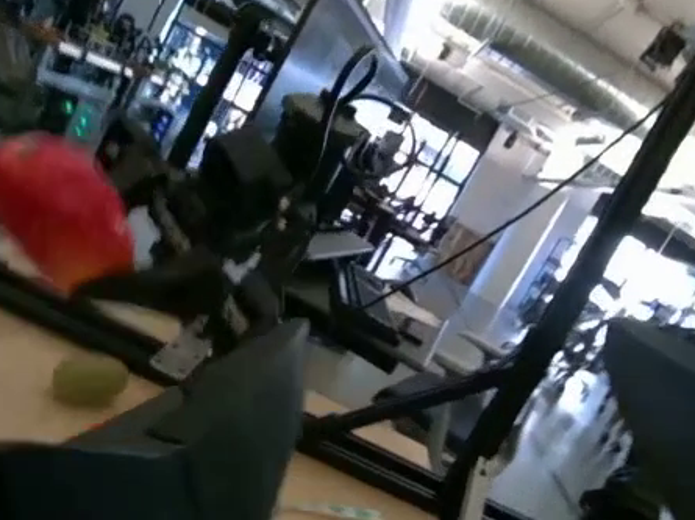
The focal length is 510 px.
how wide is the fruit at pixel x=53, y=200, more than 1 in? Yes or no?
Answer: Yes
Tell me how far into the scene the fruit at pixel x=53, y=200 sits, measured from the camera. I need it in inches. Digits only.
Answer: 9
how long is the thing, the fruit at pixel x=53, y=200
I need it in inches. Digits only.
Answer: 3
